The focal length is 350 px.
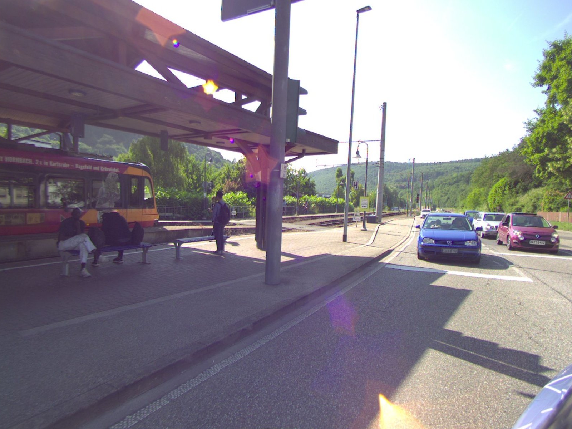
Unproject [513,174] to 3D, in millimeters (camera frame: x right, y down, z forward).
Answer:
(44386, -7541, 71179)

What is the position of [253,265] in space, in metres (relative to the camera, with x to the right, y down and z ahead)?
(-0.75, 1.13, 8.09)

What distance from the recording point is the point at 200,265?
25.8 ft

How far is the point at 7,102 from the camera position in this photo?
6494 mm

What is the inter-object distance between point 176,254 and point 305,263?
3.28 meters

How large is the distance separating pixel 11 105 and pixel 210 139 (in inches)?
195

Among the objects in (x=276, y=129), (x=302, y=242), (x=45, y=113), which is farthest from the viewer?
(x=302, y=242)

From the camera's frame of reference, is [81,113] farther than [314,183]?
No

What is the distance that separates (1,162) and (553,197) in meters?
48.9

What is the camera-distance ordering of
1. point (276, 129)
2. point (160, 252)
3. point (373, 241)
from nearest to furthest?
1. point (276, 129)
2. point (160, 252)
3. point (373, 241)

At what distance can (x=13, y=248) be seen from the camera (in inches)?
410

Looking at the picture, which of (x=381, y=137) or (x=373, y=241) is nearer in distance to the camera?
(x=373, y=241)

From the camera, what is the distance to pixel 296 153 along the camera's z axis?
41.7 feet

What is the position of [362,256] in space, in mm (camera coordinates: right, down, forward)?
(2116, 1137, 9999)

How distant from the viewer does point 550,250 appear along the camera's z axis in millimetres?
14270

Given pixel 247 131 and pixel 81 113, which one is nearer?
pixel 81 113

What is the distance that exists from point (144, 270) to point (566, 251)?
15.2m

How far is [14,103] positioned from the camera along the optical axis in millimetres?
6574

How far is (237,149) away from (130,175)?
6751 mm

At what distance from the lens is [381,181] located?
33079 millimetres

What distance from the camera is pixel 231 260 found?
8.58 metres

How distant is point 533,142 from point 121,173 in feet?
96.2

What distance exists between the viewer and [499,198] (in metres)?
63.5
